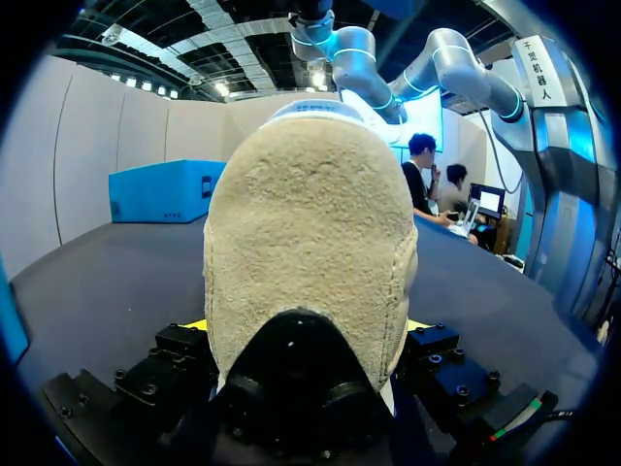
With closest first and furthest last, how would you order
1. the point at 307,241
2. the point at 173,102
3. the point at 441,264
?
the point at 307,241 → the point at 441,264 → the point at 173,102

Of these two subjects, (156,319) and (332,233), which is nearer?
(332,233)

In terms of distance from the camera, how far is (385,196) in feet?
0.205

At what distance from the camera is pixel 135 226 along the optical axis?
1.186ft

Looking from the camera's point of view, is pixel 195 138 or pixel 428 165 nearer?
pixel 428 165

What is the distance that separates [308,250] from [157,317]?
0.154 metres

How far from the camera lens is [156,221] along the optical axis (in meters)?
0.392

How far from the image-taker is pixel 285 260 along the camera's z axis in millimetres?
60

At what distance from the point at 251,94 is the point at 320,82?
2.158 metres

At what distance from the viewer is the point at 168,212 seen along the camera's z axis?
1.273 feet

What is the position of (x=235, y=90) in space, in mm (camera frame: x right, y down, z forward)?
(-2220, -4470, 4769)

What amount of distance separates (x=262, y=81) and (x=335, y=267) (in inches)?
247.70

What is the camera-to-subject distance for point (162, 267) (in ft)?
0.679

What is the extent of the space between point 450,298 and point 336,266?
190 millimetres

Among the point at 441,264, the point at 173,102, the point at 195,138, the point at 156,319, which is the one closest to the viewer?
the point at 156,319

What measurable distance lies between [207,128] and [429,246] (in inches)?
112.81

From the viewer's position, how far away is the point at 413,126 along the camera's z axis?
1476 mm

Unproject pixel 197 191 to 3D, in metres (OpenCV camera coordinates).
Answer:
(-0.262, -0.109, 0.426)

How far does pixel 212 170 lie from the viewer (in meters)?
0.493

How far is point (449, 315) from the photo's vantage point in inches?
5.82

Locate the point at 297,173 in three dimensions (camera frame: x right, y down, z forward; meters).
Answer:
(-0.003, -0.020, 0.060)

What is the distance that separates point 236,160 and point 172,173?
0.418m
